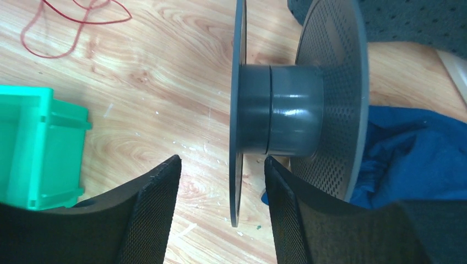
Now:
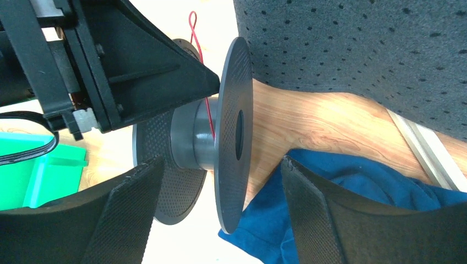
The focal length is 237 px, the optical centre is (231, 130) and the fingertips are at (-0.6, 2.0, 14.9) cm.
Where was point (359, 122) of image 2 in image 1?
[411, 76]
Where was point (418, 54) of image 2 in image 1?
out of view
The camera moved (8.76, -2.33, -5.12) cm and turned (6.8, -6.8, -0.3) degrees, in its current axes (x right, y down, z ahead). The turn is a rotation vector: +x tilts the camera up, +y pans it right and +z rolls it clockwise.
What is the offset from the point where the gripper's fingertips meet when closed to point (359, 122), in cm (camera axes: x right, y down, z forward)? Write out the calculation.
Same point in image 1: (411, 76)
Lens distortion: small
Without the rotation = (411, 76) rotated by (-6.8, 6.8, 0.3) degrees = (456, 102)
Parallax in x = 456 - 359 = 97 px
Pixels from centre = 456 - 231 = 225 px
Depth = (focal length * move right - pixels from centre * move ahead) / parallax = (237 * 8.76 - 225 * (-5.12)) / 97 = (2076.12 - (-1152)) / 97 = 3228.12 / 97 = 33.3 cm
Right of the camera = (x - centre x) * depth / focal length = (359 - 231) * 33.3 / 237 = 18.0 cm
Down from the camera = (y - centre y) * depth / focal length = (122 - 130) * 33.3 / 237 = -1.1 cm
From the fingertips = (right, down, depth) - fingertips = (18.0, -1.1, 33.3) - (-0.6, 2.0, 14.9) = (18.6, -3.1, 18.4) cm
If I closed now, would that point be between the fingertips? no
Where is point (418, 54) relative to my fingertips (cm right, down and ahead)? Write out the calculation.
Same point in image 1: out of view, so can't triangulate
Depth ≈ 15.4 cm
Right of the camera ≈ 12.3 cm
Down from the camera ≈ -5.0 cm
From the fingertips = (right, down, depth) - fingertips = (12.3, -5.0, 15.4) - (-0.6, 2.0, 14.9) = (12.9, -7.0, 0.5) cm
If I closed now, would that point be between the fingertips? no
